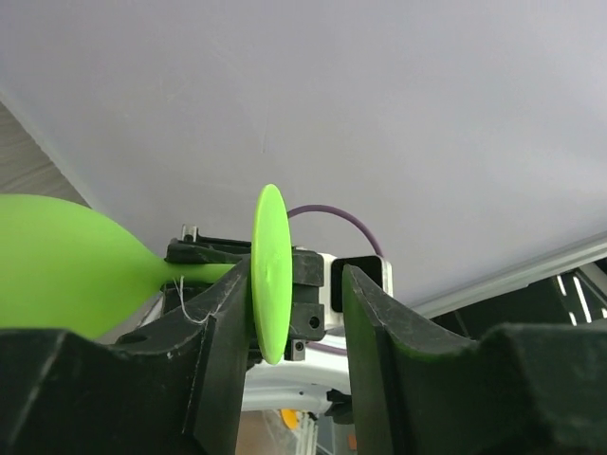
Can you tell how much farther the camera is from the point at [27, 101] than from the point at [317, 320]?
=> 392 mm
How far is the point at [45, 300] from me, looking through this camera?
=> 152 mm
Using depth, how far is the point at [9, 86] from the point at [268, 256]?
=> 721 mm
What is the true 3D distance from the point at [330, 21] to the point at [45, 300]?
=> 540 mm
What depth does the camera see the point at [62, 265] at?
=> 154 mm
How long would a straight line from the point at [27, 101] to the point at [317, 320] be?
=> 685 mm
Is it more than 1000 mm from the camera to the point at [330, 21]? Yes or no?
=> no
